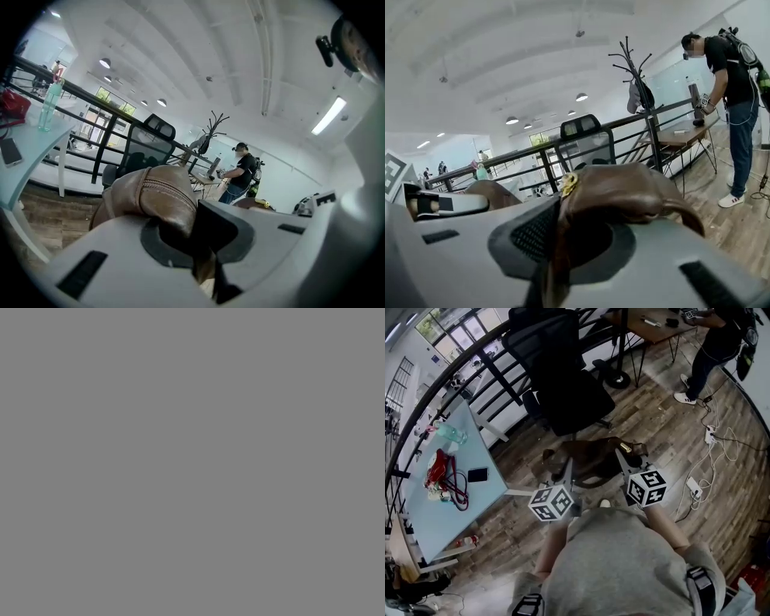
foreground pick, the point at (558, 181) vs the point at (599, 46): the point at (558, 181)
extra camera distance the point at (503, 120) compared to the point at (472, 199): 473 cm
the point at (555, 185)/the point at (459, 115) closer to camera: the point at (555, 185)
